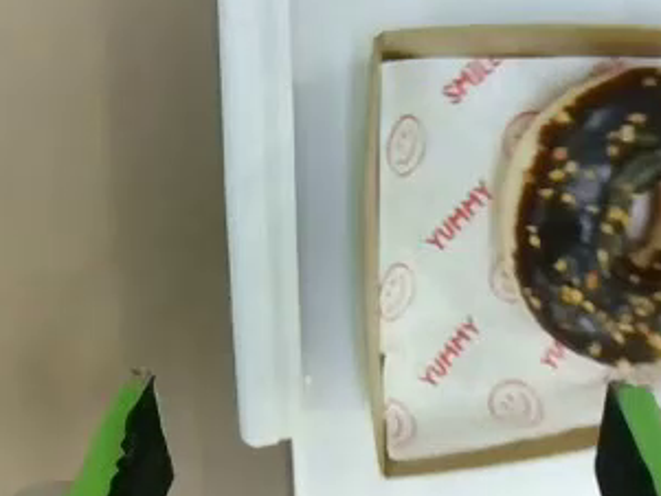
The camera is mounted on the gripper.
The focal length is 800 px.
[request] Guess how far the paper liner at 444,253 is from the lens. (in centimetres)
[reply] 24.5 cm
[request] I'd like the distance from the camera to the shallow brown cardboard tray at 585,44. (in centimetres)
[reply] 21.7 cm
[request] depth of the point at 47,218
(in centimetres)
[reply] 22.8 cm
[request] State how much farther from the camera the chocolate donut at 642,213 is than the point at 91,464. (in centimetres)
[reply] 11.4 cm
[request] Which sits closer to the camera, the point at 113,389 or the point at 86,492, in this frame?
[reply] the point at 86,492
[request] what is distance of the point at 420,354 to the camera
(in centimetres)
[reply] 25.2 cm
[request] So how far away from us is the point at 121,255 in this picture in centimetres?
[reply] 23.5 cm
